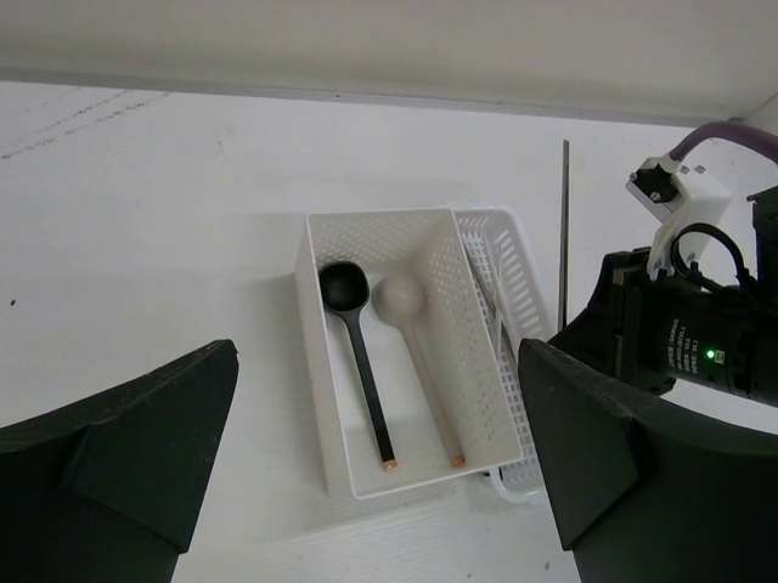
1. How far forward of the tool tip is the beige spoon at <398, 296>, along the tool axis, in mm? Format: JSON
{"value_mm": 186}
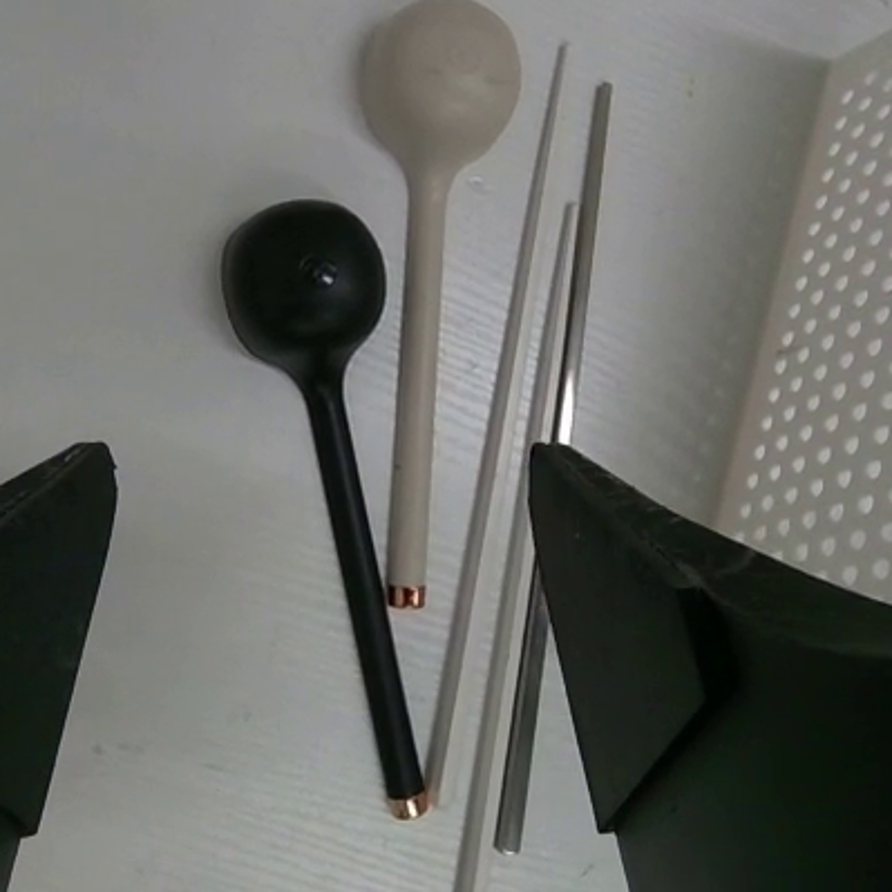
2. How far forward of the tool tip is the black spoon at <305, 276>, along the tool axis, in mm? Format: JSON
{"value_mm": 83}
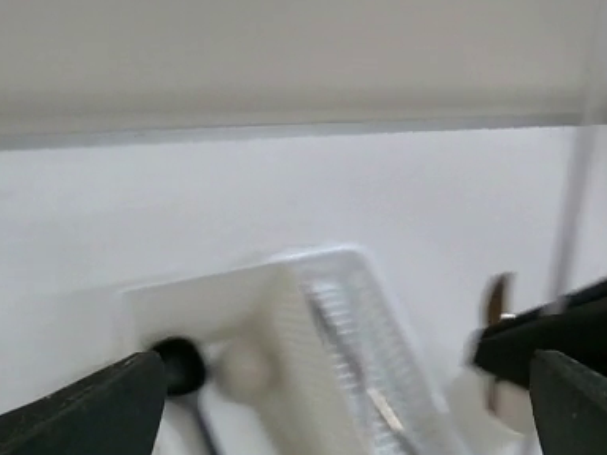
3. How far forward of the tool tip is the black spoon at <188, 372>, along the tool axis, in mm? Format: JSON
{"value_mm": 160}
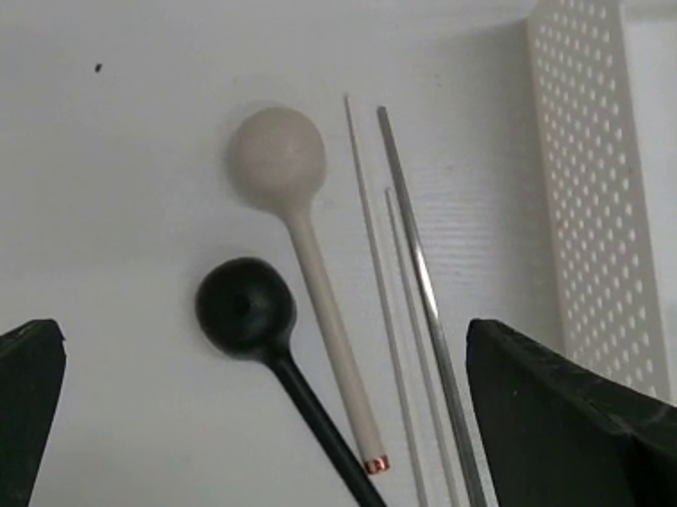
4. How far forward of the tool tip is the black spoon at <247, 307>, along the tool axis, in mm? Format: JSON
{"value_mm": 98}
